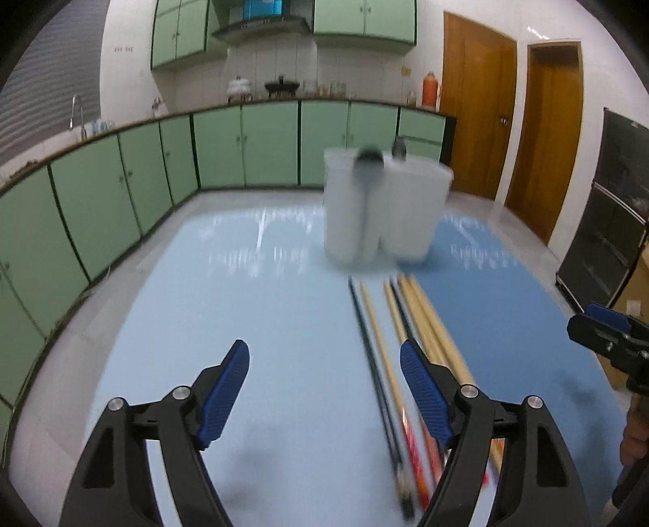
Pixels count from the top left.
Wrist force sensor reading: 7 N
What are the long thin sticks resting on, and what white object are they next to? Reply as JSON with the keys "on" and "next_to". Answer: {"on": "blue table surface", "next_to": "white two-part holder"}
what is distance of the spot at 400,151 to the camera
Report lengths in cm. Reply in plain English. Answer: 27.4 centimetres from the camera.
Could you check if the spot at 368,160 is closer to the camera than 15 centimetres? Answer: No.
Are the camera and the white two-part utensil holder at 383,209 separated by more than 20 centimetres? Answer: Yes.
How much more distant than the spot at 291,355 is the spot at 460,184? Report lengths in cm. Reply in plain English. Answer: My estimate is 205.6 centimetres.
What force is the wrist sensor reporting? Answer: The wrist sensor is reporting a force of 7 N.
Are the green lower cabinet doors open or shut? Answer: The green lower cabinet doors are shut.
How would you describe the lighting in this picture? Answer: Bright, with glare on the table
